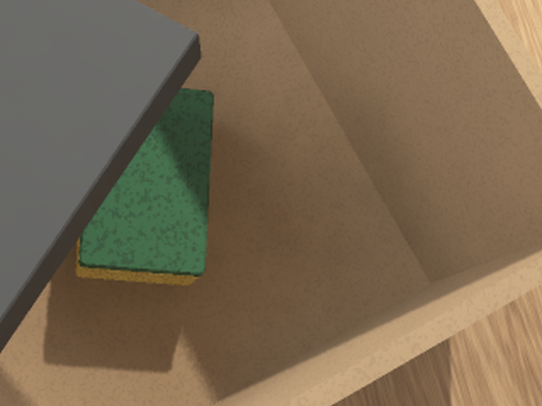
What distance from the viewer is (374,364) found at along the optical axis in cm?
34.8

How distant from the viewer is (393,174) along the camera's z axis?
1.690 feet

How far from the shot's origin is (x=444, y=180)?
0.472 metres

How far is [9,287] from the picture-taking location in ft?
1.156

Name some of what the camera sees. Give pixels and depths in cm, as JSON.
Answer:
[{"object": "sponge", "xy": [157, 203], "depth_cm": 47.5}]

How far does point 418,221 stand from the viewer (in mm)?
515

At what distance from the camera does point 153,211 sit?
474 mm

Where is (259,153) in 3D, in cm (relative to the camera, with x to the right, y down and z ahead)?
(-0.6, -2.5, 53.1)

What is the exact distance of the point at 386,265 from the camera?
534 millimetres

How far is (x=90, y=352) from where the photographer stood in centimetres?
49.2
